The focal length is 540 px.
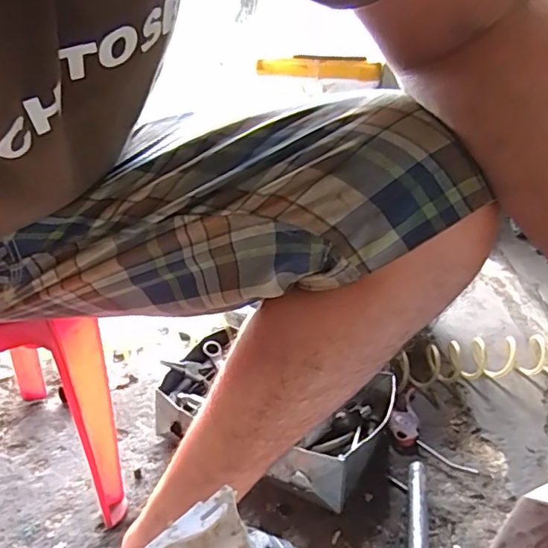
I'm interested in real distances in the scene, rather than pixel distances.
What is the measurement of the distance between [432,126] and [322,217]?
87 millimetres

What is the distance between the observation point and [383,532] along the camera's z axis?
0.691 metres

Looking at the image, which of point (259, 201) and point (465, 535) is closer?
point (259, 201)

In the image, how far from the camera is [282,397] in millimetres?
416

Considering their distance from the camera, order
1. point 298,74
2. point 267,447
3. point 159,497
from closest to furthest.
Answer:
point 267,447, point 159,497, point 298,74

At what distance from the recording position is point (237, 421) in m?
0.444

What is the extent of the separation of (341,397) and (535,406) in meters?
0.626

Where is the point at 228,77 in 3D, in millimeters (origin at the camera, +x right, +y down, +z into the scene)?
(-155, -675, 1872)

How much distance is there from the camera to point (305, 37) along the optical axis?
1.775 meters

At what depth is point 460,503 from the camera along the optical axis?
0.732m

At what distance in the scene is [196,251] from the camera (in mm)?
388

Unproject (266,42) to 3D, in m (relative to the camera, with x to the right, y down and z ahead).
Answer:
(-0.024, -0.779, 1.826)

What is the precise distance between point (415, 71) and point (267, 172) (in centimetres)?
11.2

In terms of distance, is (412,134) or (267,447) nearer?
(412,134)

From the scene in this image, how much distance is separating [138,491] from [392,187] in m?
0.583

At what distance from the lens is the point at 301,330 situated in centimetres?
39.4

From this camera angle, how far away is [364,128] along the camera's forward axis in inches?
13.47

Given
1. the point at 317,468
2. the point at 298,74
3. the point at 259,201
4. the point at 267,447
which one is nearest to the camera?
the point at 259,201

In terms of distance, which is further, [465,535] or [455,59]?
[465,535]

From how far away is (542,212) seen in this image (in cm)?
31.1

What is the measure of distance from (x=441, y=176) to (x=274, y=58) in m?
1.647

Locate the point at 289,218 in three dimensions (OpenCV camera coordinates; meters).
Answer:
(0.010, -0.037, 0.359)

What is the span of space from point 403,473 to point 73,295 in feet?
1.812
